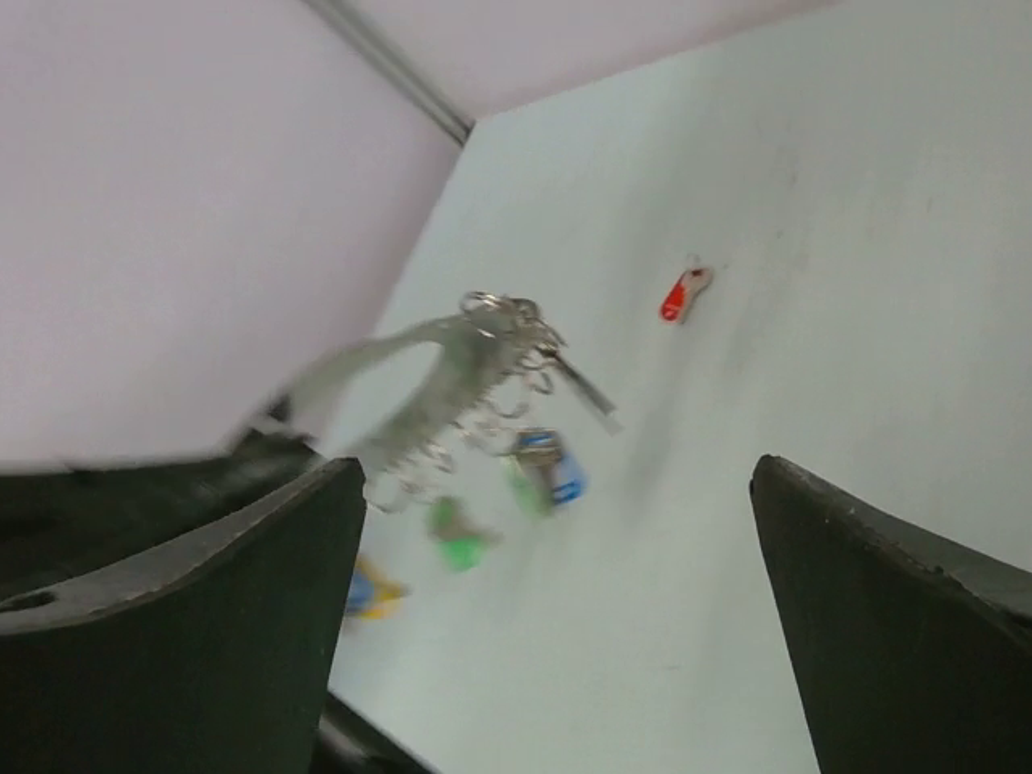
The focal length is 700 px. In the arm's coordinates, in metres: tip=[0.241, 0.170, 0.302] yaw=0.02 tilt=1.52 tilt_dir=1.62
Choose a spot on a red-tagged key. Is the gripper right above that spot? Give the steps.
Red-tagged key: pixel (694, 281)
Going straight down, the gripper lands at: (940, 698)
Offset right in the picture ≈ -0.085 m
Offset up in the picture ≈ 0.320 m
Picture right, in the arm's axes = (cos(yaw), sin(yaw)) = (cos(0.02), sin(0.02)) = (1.000, 0.020)
Picture up, in the arm's axes = (-sin(yaw), cos(yaw)) = (-0.020, 1.000)
Move = offset right × picture right + offset up × picture up = -0.085 × (1.000, 0.020) + 0.320 × (-0.020, 1.000) = (-0.091, 0.318) m
Goal = tip + move = (0.241, 0.170) + (-0.091, 0.318) = (0.150, 0.488) m
Length of the move = √((-0.091)² + 0.318²) = 0.331 m
Lined up (within 0.02 m)? 0.331 ≥ 0.02, so no
